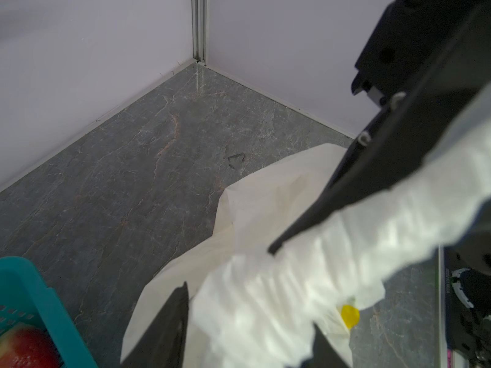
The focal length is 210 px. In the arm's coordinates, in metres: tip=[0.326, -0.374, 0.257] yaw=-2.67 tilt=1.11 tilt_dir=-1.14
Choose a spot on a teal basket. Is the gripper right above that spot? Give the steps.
Teal basket: at (3, 295)
Where the gripper would land: (212, 331)
Gap right in the picture: about -0.227 m
Gap up in the picture: about 0.028 m
Picture right, in the arm's axes = (cos(yaw), sin(yaw)) = (cos(-2.67), sin(-2.67)) = (-0.891, -0.454)
Picture up, in the arm's axes = (-sin(yaw), cos(yaw)) = (0.454, -0.891)
Move = gap right * picture right + gap up * picture up = -0.227 * (-0.891, -0.454) + 0.028 * (0.454, -0.891) = (0.215, 0.078) m
Target = tip + move = (0.326, -0.374) + (0.215, 0.078) = (0.541, -0.296) m
Length of the move = sqrt(0.215^2 + 0.078^2) = 0.229 m
Lined up (within 0.02 m)? 0.229 >= 0.02, so no
